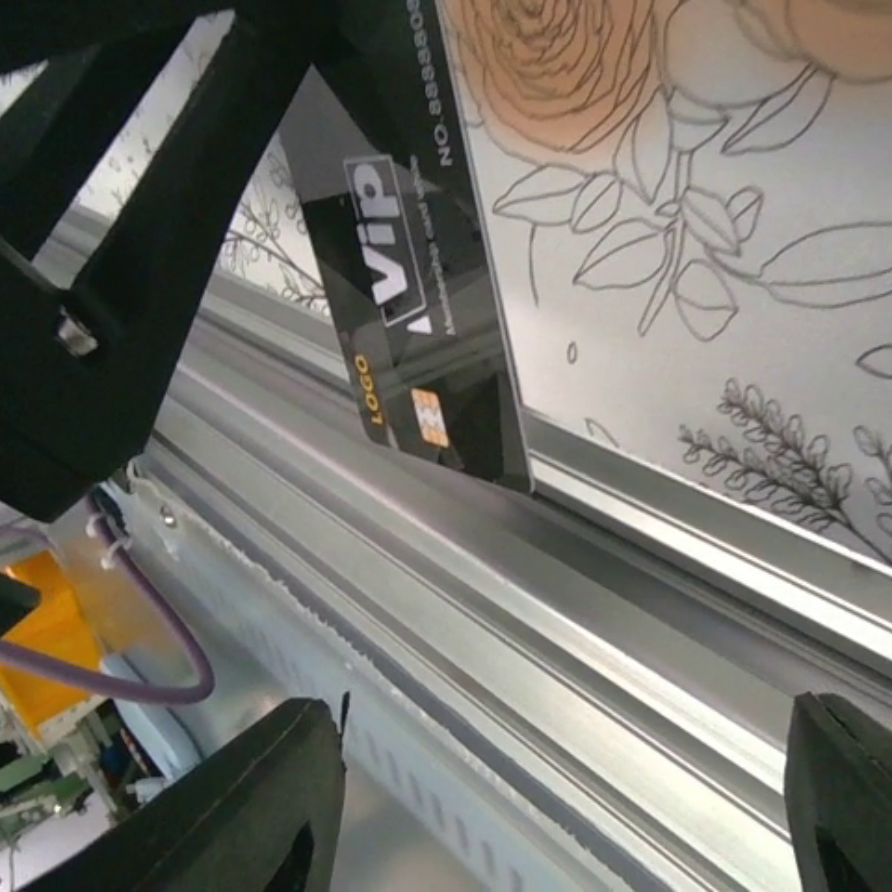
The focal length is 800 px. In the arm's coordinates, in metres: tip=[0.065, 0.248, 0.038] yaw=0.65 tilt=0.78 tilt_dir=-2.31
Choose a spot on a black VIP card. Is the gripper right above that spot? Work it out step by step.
Black VIP card: pixel (370, 131)
Going straight down, the gripper lands at: (735, 598)
Error right in the image ≈ -0.075 m
Error up in the image ≈ 0.055 m
Image right, in the arm's axes = (cos(yaw), sin(yaw)) = (cos(0.65), sin(0.65)) = (0.796, 0.605)
Image up, in the arm's axes = (-sin(yaw), cos(yaw)) = (-0.605, 0.796)
Move = error right · image right + error up · image up = -0.075 · (0.796, 0.605) + 0.055 · (-0.605, 0.796) = (-0.093, -0.002) m
Target = tip + move = (0.065, 0.248) + (-0.093, -0.002) = (-0.028, 0.246) m
Length of the move = √((-0.093)² + (-0.002)²) = 0.093 m
Lined up (within 0.02 m)? 0.093 ≥ 0.02, so no
